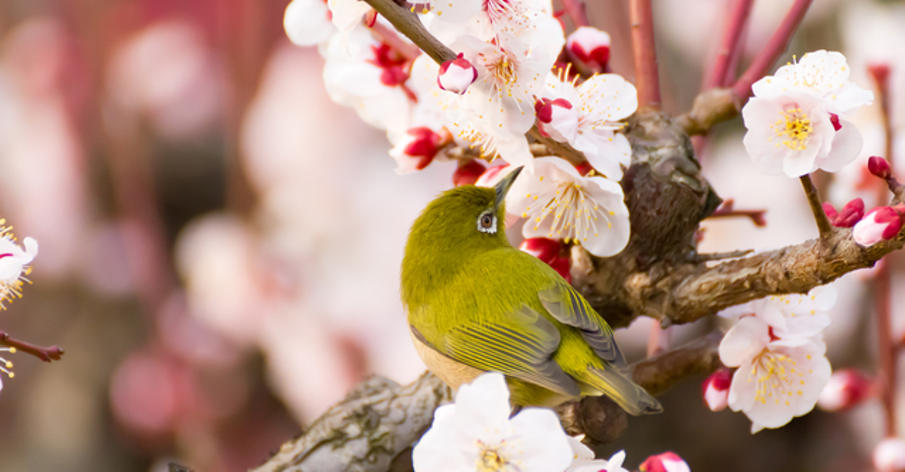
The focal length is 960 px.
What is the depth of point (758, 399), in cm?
23.9
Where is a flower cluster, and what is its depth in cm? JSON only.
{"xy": [778, 356], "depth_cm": 23.6}
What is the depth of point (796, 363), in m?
0.238
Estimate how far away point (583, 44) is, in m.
0.248
